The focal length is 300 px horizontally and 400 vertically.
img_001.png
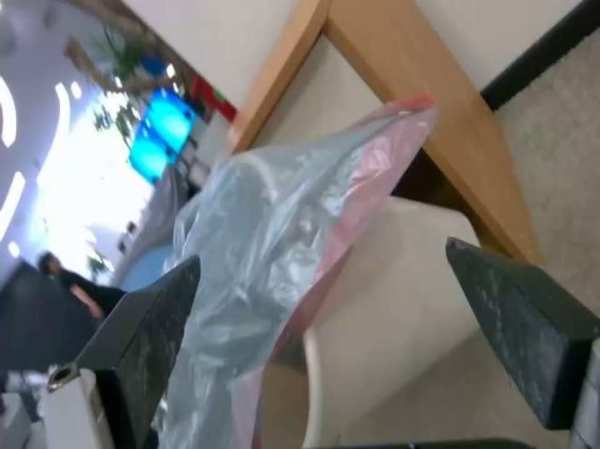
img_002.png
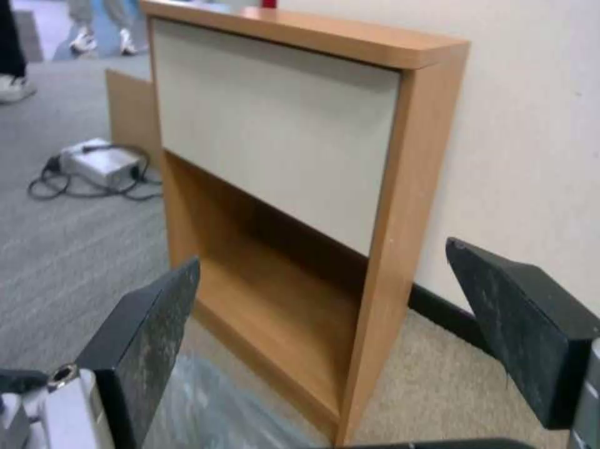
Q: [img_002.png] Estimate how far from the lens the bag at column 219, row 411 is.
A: Roughly 51.3 cm
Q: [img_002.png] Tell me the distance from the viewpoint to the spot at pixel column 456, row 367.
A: Roughly 65.9 cm
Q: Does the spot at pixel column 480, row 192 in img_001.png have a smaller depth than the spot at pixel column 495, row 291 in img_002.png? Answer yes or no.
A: No
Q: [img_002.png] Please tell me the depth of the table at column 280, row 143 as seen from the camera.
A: Roughly 37.8 cm
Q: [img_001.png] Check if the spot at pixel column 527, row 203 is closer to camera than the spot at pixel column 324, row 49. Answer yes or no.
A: No
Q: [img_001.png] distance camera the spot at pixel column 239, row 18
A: Roughly 66.9 cm
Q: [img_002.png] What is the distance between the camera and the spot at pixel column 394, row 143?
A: Roughly 29.2 cm
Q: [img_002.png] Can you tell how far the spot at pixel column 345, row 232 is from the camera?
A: Roughly 36.3 cm
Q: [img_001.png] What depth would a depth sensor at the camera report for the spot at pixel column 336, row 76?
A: Roughly 33.0 cm
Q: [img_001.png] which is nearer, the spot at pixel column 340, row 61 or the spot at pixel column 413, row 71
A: The spot at pixel column 340, row 61
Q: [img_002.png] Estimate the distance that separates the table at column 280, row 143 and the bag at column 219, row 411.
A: Roughly 35.8 cm
